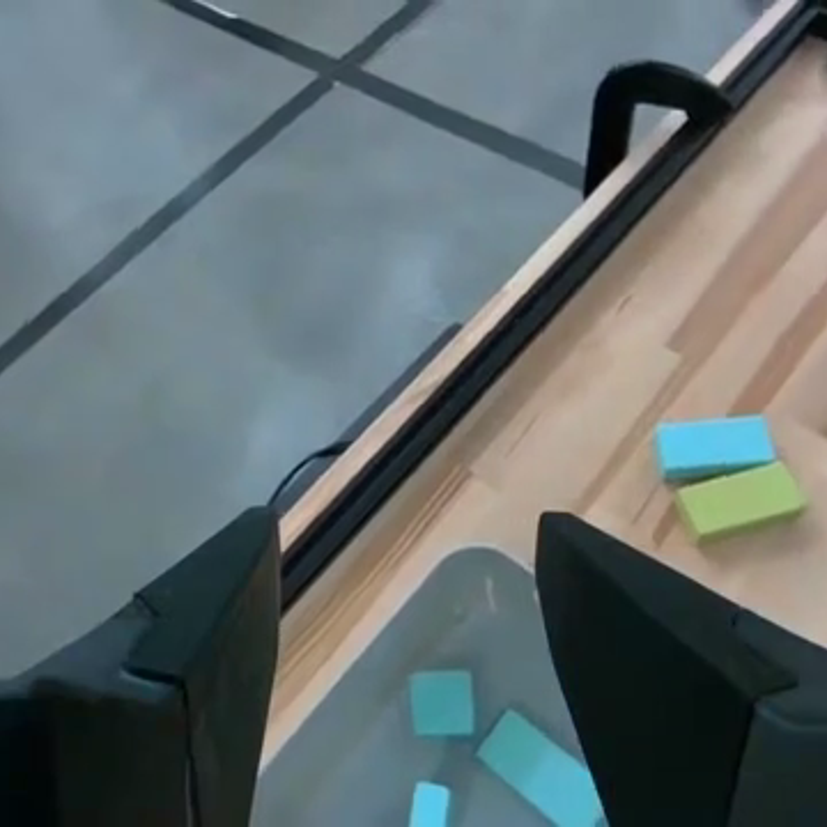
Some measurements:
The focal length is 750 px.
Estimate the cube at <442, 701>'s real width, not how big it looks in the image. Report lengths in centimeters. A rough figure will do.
3

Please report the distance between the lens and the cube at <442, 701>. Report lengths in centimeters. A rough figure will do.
37

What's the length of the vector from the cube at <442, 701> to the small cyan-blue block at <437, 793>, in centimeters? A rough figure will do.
5

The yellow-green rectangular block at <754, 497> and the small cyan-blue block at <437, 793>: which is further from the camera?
yellow-green rectangular block

